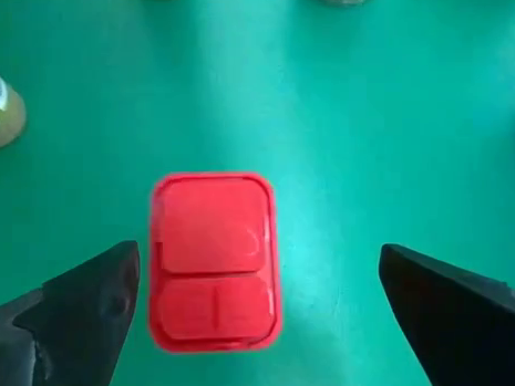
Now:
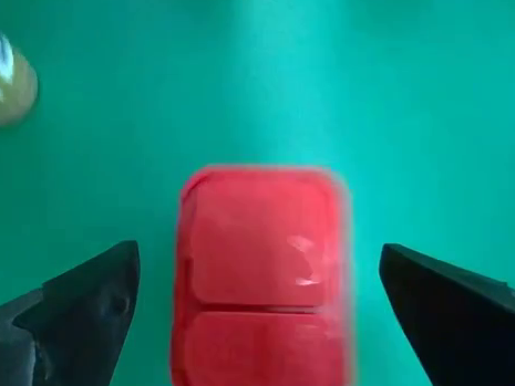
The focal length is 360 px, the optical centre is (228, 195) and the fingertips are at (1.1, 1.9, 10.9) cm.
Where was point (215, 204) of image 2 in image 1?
[179, 200]
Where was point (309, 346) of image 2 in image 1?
[250, 300]
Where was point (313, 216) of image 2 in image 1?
[255, 207]
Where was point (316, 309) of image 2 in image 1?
[255, 273]
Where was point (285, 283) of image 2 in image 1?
[232, 255]
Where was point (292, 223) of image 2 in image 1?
[239, 213]
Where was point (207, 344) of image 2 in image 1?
[176, 303]
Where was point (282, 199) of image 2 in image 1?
[231, 195]
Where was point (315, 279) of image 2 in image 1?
[254, 251]
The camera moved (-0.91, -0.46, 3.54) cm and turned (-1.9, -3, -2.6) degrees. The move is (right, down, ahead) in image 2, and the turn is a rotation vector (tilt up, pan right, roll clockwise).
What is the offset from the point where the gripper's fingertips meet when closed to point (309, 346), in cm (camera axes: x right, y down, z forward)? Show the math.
In image 1: (250, 300)
Lens distortion: small
Without the rotation = (250, 300) rotated by (1.9, 3, 2.6) degrees = (264, 289)
Shift in y = 289 - 346 = -57 px
Pixels from centre = 289 - 195 = 94 px
Depth = (focal length * move down - pixels from centre * move ahead) / shift = (360 * (-0.46) - 94 * 3.54) / (-57) = (-165.6 - 332.76) / (-57) = -498.36 / (-57) = 8.7 cm
Right of the camera = (x - centre x) * depth / focal length = (309 - 228) * 8.7 / 360 = 2.0 cm
Down from the camera = (y - centre y) * depth / focal length = (346 - 195) * 8.7 / 360 = 3.6 cm
Offset = (right, down, depth) - fingertips = (2.0, 3.6, 8.7) - (1.1, 1.9, 10.9) = (0.9, 1.7, -2.2) cm
Is that point where the fingertips would close? maybe
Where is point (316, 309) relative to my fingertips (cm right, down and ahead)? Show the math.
In image 1: (255, 273)
Lens distortion: small
Without the rotation = (255, 273) rotated by (1.9, 3, 2.6) degrees = (270, 263)
Shift in x = 270 - 316 = -46 px
Pixels from centre = 270 - 228 = 42 px
Depth = (focal length * move right - pixels from centre * move ahead) / shift = (360 * (-0.91) - 42 * 3.54) / (-46) = (-327.6 - 148.68) / (-46) = -476.28 / (-46) = 10.4 cm
Right of the camera = (x - centre x) * depth / focal length = (316 - 228) * 10.4 / 360 = 2.5 cm
Down from the camera = (y - centre y) * depth / focal length = (309 - 195) * 10.4 / 360 = 3.3 cm
Offset = (right, down, depth) - fingertips = (2.5, 3.3, 10.4) - (1.1, 1.9, 10.9) = (1.4, 1.4, -0.5) cm
Is that point where the fingertips would close? maybe
